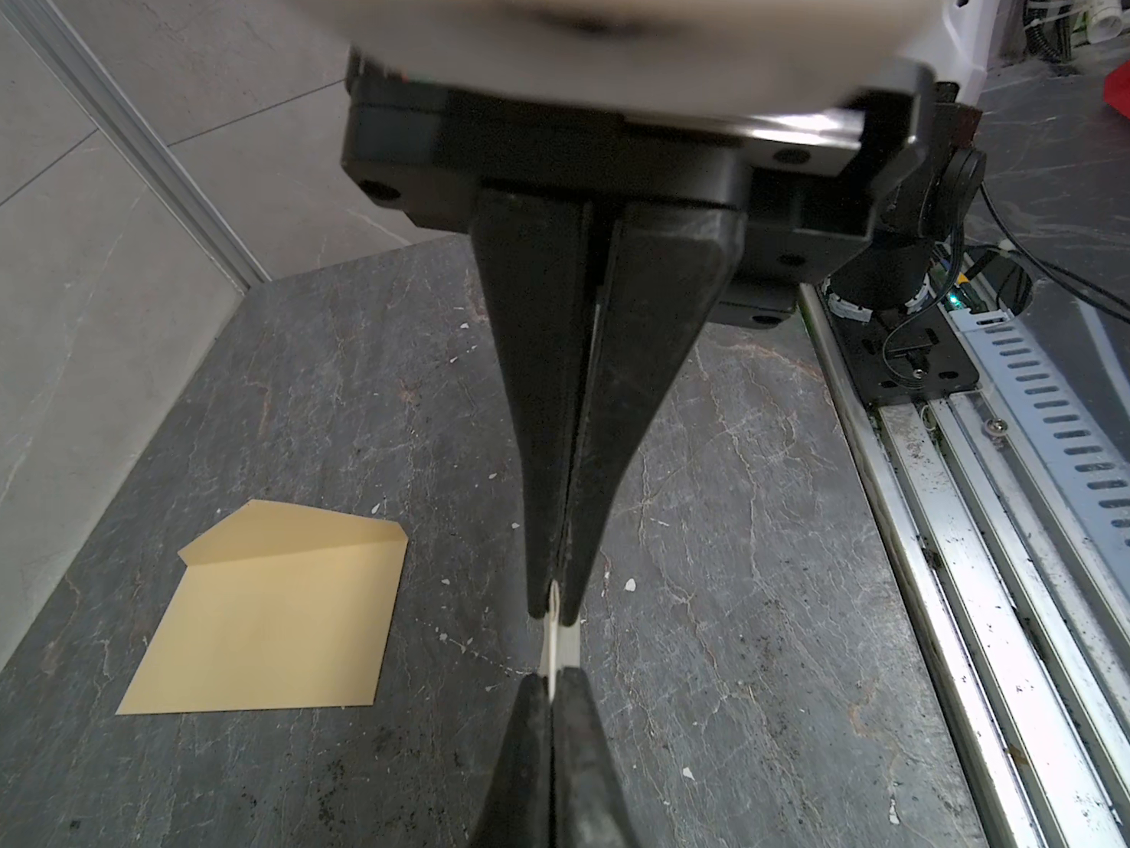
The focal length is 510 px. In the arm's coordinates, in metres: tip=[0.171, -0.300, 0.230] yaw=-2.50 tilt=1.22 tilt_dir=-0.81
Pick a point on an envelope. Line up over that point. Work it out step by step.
Envelope: pixel (272, 632)
Going straight down, the gripper lands at: (698, 834)
Error right in the picture ≈ -0.291 m
Error up in the picture ≈ 0.124 m
Picture right, in the arm's axes = (cos(yaw), sin(yaw)) = (cos(-2.50), sin(-2.50)) = (-0.801, -0.598)
Picture up, in the arm's axes = (-sin(yaw), cos(yaw)) = (0.598, -0.801)
Move = error right × picture right + error up × picture up = -0.291 × (-0.801, -0.598) + 0.124 × (0.598, -0.801) = (0.307, 0.075) m
New position = tip + move = (0.171, -0.300) + (0.307, 0.075) = (0.478, -0.225) m
Distance to move = √(0.307² + 0.075²) = 0.316 m
Lined up already (within 0.02 m)? 0.316 ≥ 0.02, so no
